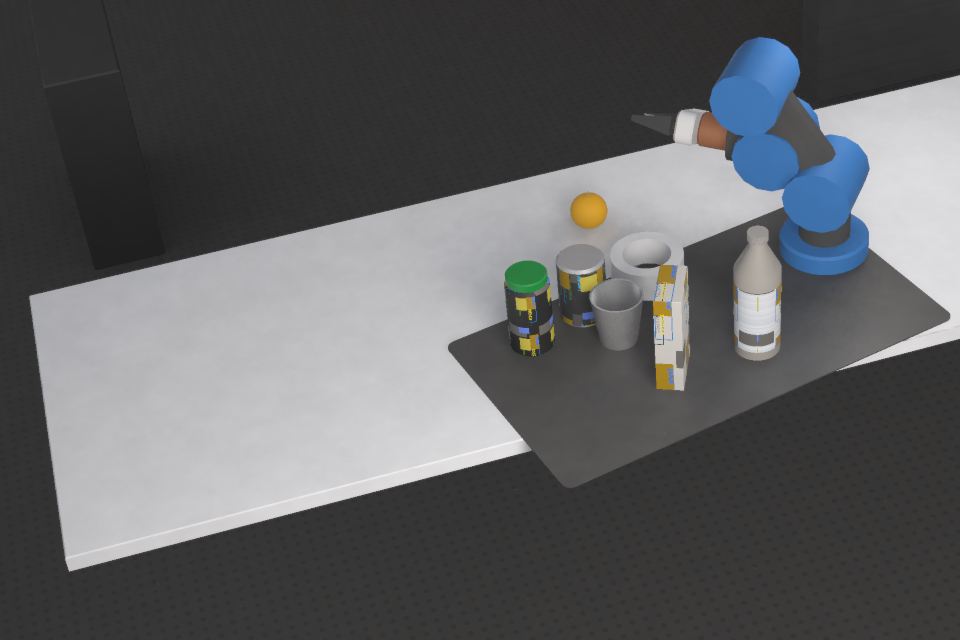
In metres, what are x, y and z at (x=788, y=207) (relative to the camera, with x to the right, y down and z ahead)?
(0.471, -0.172, 2.772)

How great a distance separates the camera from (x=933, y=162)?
3027 mm

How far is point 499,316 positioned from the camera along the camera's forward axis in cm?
281.6

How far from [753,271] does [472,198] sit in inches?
25.39

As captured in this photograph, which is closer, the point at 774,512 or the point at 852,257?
the point at 852,257

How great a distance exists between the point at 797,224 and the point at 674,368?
13.53 inches

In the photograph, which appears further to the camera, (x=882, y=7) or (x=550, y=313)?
(x=882, y=7)

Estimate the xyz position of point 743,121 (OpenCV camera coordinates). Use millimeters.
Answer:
(393, -296, 2709)

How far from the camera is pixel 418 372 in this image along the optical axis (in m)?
2.730

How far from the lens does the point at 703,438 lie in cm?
353.2

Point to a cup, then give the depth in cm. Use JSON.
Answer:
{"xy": [617, 312], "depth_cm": 266.1}

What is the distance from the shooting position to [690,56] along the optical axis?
4627 millimetres

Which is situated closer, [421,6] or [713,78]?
[713,78]

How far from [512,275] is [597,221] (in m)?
0.328

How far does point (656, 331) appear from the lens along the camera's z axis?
8.459 feet

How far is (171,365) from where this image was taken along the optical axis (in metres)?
2.797

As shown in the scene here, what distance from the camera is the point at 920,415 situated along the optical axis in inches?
138.81

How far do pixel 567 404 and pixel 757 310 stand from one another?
306mm
